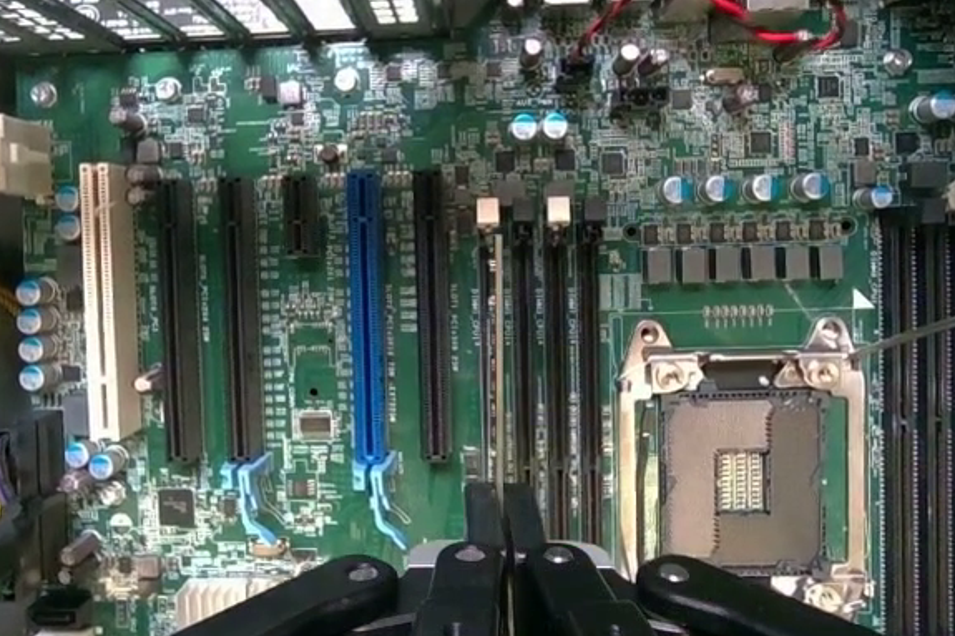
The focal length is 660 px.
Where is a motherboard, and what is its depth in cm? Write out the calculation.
Position in the image: (352, 281)
Opposite edges: (24, 331), (949, 311)
Apparent size = sqrt((949 - 24)^2 + (331 - 311)^2) = 925 px
Real size ≈ 28.4 cm
Depth = focal length * real size / apparent size = 660 * 28.4 / 925 = 20.3 cm
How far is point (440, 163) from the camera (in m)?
0.21
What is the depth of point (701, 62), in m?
0.20
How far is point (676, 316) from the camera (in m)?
0.20
